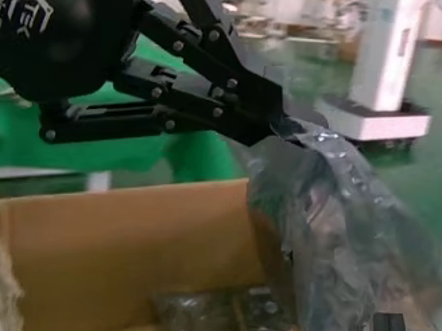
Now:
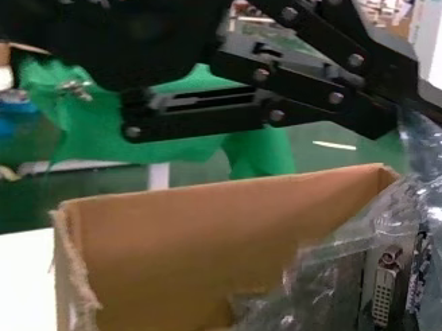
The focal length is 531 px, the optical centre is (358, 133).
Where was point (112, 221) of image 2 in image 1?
[41, 220]
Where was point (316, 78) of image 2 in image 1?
[201, 97]
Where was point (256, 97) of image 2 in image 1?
[154, 110]
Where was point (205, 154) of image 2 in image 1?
[147, 162]
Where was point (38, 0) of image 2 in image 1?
out of view
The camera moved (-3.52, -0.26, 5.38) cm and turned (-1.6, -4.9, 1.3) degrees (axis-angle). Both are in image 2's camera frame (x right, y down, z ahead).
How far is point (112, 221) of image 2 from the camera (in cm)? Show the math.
Match in image 1: (41, 220)
Lens distortion: too large to triangulate
Estimated depth ≈ 42.7 cm
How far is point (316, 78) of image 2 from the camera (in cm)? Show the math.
Match in image 1: (201, 97)
Lens distortion: small
With the camera's turn undone = (201, 97) rotated by (1.6, 4.9, -1.3) degrees = (248, 86)
Disparity in x = 248 − 316 = -68 px
Pixels from centre = 248 − 358 = -110 px
Depth = (focal length × move right − pixels from centre × move ahead) / disparity = (531 × (-3.52) − (-110) × 5.38) / (-68) = (-1869.12 − (-591.8)) / (-68) = -1277.32 / (-68) = 18.8 cm
